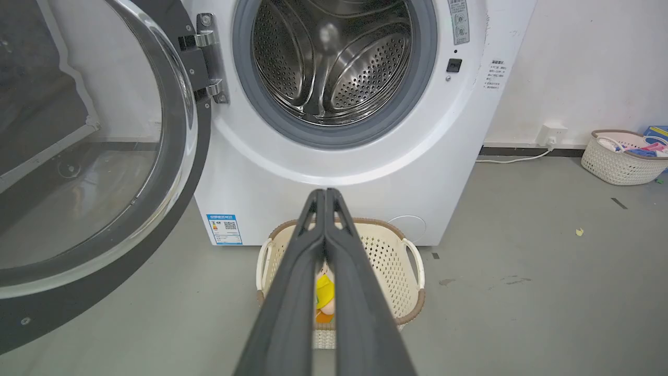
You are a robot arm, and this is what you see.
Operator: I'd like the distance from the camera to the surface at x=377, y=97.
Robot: 51.4 centimetres from the camera.
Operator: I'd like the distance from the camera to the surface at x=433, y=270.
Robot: 65.8 centimetres from the camera.
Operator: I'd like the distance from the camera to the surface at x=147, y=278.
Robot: 61.9 centimetres from the camera.
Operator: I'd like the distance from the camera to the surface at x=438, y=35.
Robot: 40.6 centimetres from the camera.
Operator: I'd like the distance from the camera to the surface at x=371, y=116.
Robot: 50.4 centimetres from the camera.
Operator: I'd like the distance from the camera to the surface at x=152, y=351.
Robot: 48.7 centimetres from the camera.
